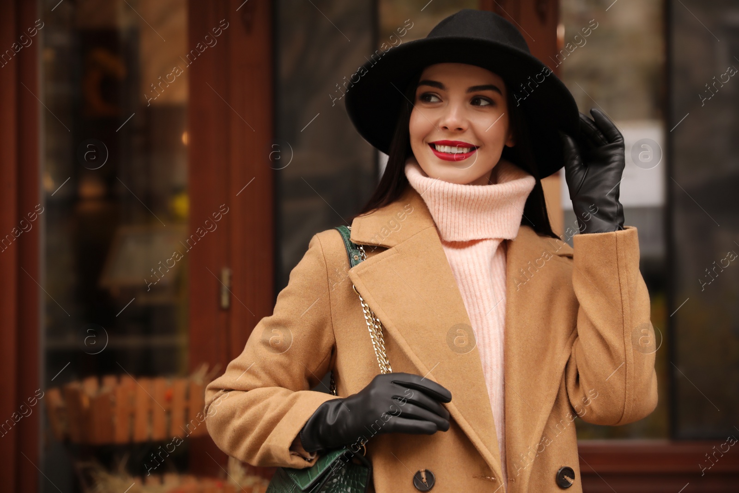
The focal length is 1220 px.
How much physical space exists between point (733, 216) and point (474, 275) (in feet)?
12.6

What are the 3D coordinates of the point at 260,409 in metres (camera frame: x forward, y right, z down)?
(3.23, -0.29, 0.43)

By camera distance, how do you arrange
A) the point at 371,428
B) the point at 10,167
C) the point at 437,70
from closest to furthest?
the point at 371,428, the point at 437,70, the point at 10,167

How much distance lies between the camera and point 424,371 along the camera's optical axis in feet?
10.5

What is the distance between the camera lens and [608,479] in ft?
22.3

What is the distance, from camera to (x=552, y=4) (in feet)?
22.6

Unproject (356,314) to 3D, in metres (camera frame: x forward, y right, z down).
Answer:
(3.44, -0.04, 0.19)

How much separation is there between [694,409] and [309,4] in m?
3.22

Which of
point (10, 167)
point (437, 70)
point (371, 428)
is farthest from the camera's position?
point (10, 167)

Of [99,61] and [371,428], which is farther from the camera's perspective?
[99,61]

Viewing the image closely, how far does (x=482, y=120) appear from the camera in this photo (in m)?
3.64

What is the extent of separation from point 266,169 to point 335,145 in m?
0.42

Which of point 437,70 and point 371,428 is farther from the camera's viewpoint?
point 437,70

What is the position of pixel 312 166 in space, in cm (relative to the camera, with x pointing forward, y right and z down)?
(702, -33, -46)

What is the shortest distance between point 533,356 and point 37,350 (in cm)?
445

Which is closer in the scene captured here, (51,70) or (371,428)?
(371,428)

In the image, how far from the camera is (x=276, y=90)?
23.2 feet

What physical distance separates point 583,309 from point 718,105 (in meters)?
4.05

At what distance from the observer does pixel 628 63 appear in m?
7.25

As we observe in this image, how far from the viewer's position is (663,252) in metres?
7.11

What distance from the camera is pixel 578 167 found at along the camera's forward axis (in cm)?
362

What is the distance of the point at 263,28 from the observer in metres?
7.06

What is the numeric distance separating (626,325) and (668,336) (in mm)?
3888
